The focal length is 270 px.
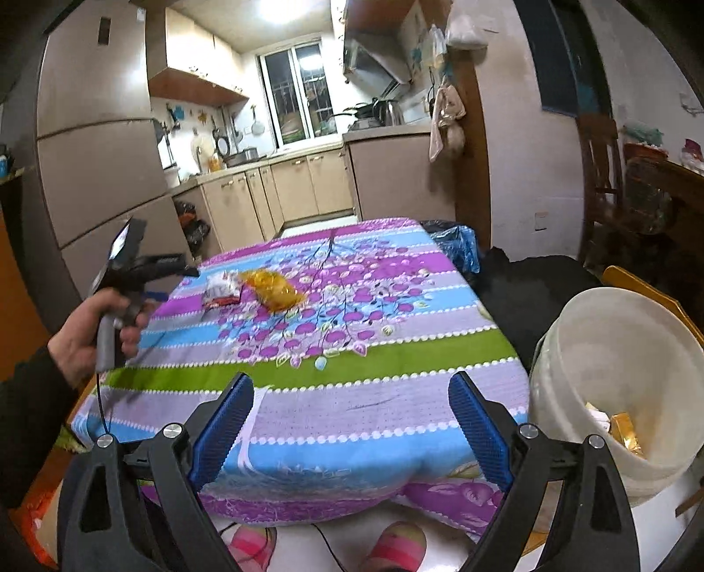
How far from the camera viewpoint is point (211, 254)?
1393 millimetres

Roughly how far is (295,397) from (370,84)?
260.3cm

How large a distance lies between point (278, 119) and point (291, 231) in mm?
1462

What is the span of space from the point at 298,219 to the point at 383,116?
168.9 centimetres

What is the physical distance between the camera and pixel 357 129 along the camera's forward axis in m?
1.54

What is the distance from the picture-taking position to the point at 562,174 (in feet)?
2.99

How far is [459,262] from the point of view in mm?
965

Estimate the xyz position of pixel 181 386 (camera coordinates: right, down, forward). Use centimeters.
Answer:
(-20.2, 10.2, 26.3)

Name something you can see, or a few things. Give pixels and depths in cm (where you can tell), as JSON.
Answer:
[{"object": "counter", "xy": [389, 133], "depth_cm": 109.6}, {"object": "bucket", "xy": [616, 352]}]

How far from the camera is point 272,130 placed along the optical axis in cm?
260.3

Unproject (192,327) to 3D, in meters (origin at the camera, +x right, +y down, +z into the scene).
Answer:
(-0.255, 0.043, 0.379)

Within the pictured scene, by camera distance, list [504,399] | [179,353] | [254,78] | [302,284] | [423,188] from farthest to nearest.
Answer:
[254,78], [423,188], [302,284], [179,353], [504,399]

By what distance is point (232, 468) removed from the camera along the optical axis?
179 mm

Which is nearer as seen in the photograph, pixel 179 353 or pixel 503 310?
pixel 179 353

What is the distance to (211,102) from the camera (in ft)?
6.46

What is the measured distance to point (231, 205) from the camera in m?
1.56

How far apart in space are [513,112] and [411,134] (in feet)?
1.68

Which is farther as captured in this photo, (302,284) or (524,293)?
(524,293)
